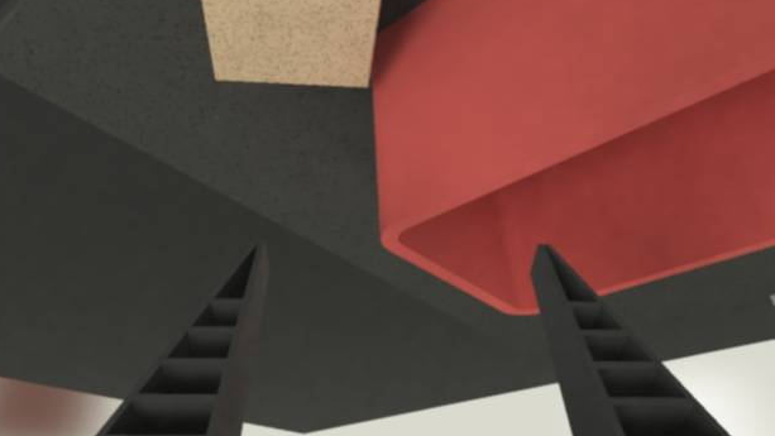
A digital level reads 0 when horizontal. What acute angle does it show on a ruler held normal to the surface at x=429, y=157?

Around 0 degrees.

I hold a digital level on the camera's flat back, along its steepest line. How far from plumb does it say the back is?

Around 31 degrees.

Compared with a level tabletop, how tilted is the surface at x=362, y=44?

Around 0 degrees.

